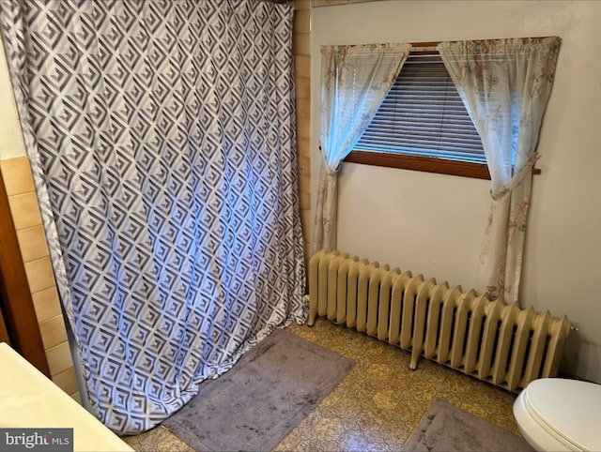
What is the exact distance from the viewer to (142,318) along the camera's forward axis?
2.03 meters

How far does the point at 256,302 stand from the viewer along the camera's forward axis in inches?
106

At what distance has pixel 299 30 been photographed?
2582mm

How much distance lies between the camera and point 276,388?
7.47 feet

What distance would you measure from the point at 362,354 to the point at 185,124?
66.0 inches

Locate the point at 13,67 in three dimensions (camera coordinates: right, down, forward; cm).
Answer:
(-99, -55, 144)

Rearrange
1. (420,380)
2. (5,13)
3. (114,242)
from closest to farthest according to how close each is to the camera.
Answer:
(5,13)
(114,242)
(420,380)

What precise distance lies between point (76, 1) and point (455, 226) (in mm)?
2054

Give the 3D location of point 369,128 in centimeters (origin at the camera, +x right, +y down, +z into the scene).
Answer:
(42, -59, 250)

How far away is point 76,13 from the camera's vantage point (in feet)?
5.16

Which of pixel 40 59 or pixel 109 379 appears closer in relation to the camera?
pixel 40 59

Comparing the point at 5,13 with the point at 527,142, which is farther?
the point at 527,142

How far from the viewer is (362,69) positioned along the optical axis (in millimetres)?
2361

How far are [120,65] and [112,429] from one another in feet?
5.38

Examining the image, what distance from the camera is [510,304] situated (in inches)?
85.2

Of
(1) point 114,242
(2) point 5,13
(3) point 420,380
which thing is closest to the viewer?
(2) point 5,13

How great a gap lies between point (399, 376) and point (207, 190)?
1497mm

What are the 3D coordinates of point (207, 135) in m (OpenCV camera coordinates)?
(-0.49, -0.47, 2.17)

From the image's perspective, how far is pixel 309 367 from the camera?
2.44 m

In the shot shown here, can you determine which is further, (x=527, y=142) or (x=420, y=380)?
(x=420, y=380)

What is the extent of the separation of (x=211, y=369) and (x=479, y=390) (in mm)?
1488

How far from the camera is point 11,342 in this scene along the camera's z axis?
5.35 feet

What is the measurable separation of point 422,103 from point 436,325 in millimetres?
1227
